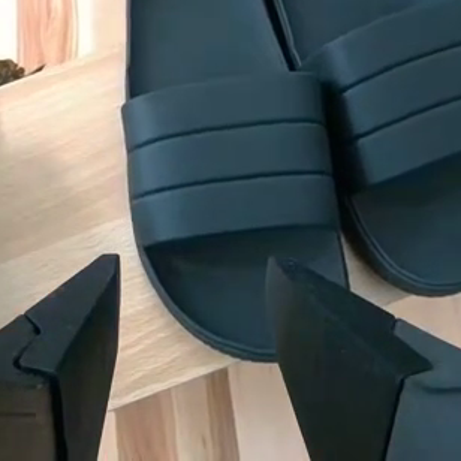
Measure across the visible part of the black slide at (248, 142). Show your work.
True size ≈ 8.7 cm
Endpoints: (128, 158), (325, 132)
Apparent size = √((325 - 128)² + (158 - 132)²) = 199 px
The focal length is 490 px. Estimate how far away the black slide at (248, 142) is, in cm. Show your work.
Depth = focal length × true size / apparent size = 490 × 8.7 / 199 = 21.4 cm
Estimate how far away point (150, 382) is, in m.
0.232
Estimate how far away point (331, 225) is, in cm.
20.7
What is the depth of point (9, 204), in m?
0.270
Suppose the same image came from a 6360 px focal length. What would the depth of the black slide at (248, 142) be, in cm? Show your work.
Depth = focal length × true size / apparent size = 6360 × 8.7 / 199 = 278.1 cm
